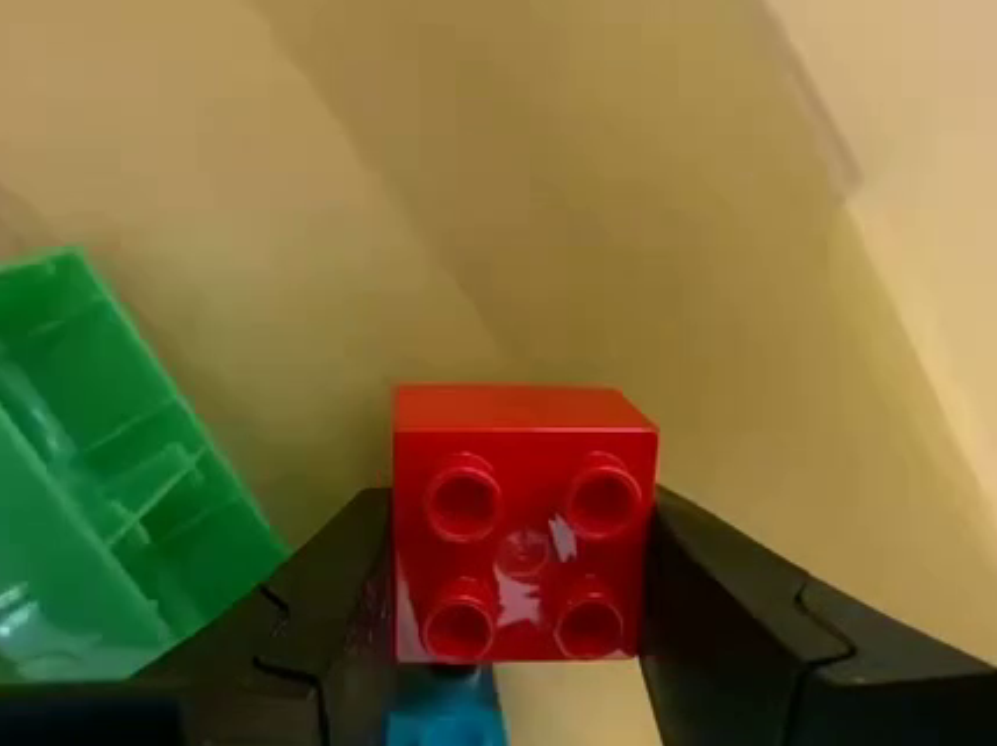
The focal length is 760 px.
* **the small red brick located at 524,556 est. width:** 32 mm
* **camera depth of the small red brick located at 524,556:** 94 mm
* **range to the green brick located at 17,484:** 77 mm
